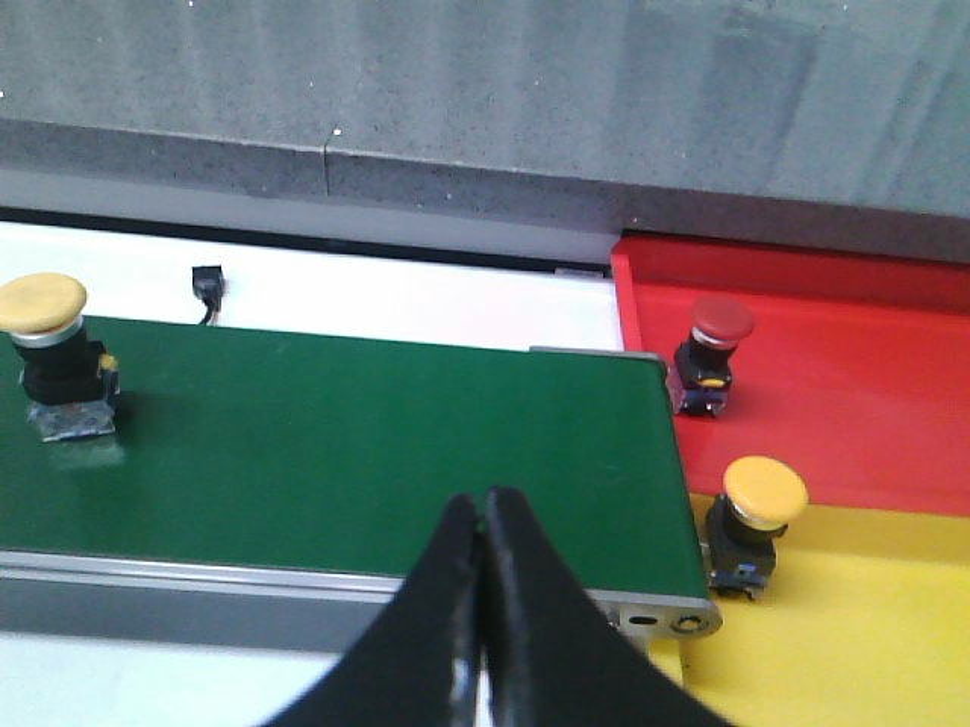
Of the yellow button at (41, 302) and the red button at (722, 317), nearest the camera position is the yellow button.
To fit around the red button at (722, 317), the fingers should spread four centimetres.
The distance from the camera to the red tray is fifty-two centimetres.
